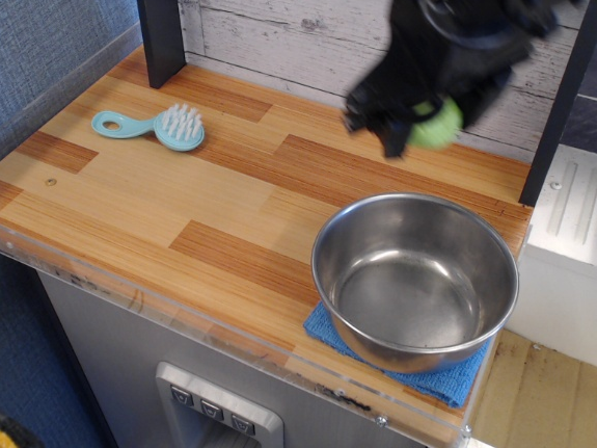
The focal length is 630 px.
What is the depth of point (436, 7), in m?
0.246
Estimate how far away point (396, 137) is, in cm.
30.8
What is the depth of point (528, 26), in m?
0.297
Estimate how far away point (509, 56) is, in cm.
30.4
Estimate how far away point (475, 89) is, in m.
0.324
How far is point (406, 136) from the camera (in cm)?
31.4
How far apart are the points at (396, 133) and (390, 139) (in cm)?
0.7
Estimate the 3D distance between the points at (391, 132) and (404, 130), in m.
0.007
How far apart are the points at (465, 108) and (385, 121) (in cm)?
6.6
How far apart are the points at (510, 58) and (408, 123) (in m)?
0.061
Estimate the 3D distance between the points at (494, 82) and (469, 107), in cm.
3.2
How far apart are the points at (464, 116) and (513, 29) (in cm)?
10.7
